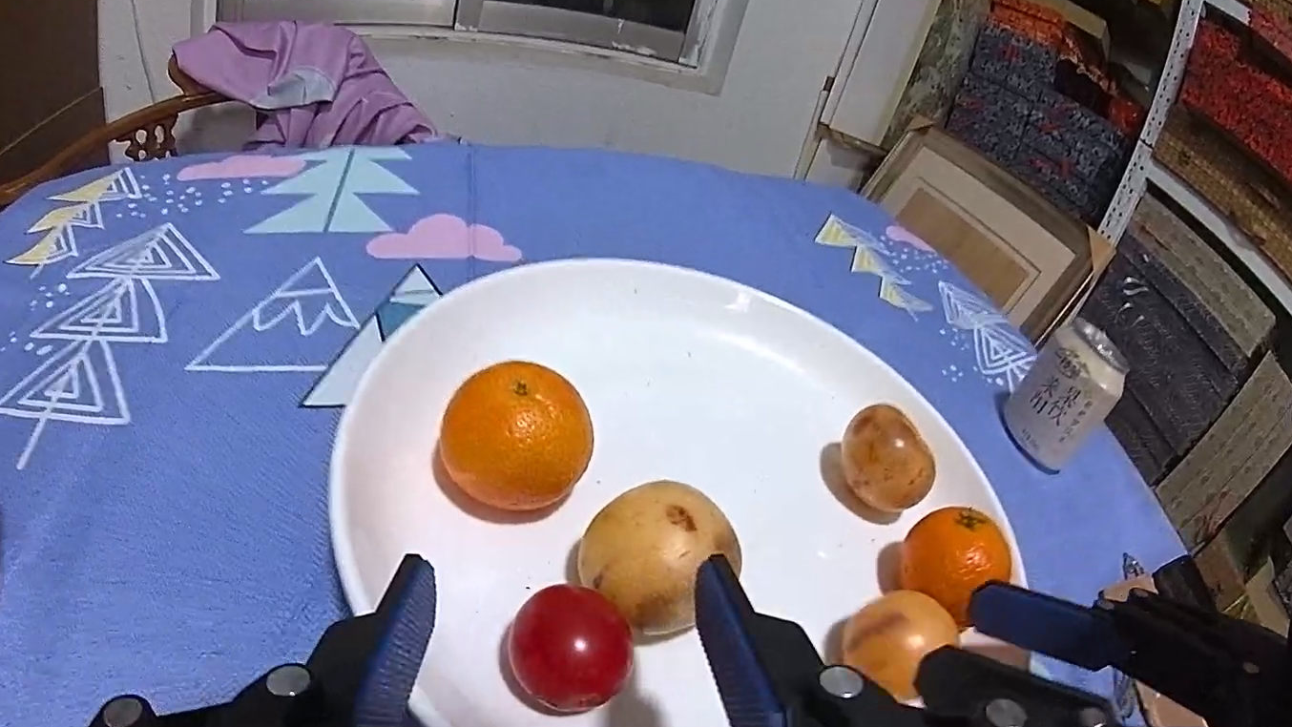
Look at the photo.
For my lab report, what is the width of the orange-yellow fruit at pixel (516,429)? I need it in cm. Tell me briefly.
Probably around 4.5 cm.
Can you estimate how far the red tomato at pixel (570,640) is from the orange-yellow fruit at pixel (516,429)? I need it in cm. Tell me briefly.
Somewhere around 6.2 cm.
